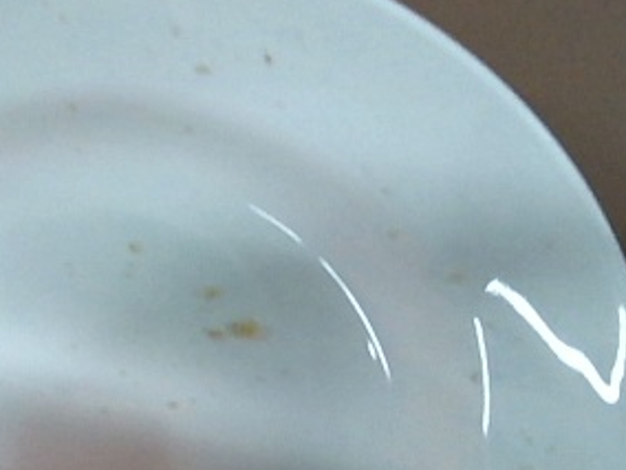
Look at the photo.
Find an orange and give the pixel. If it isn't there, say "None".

None

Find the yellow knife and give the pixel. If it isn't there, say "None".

None

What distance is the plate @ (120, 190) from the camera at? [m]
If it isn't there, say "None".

0.184 m

